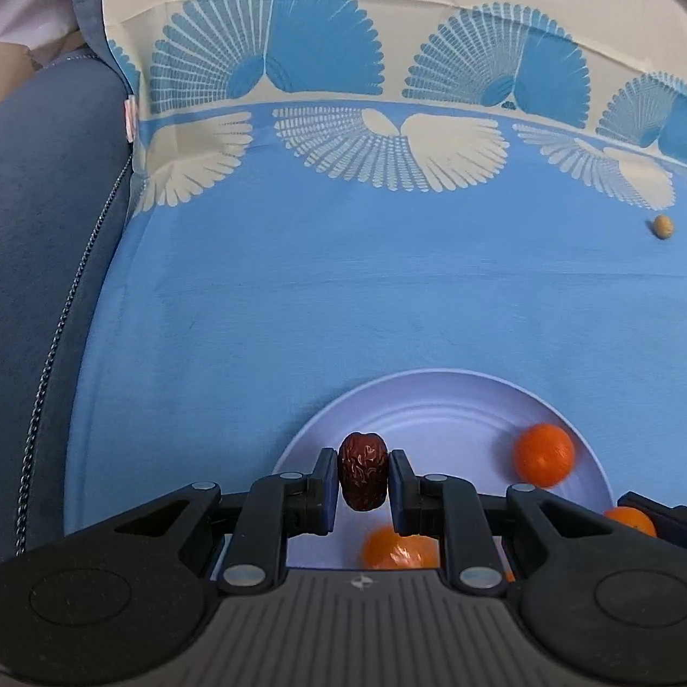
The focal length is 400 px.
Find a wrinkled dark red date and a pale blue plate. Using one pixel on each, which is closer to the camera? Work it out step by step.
Wrinkled dark red date: at (362, 471), depth: about 13.5 cm
Pale blue plate: at (431, 400), depth: about 23.9 cm
Depths: 13.5 < 23.9
Answer: wrinkled dark red date
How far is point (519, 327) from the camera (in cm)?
29.4
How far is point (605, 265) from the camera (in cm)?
33.7
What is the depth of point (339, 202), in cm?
35.4
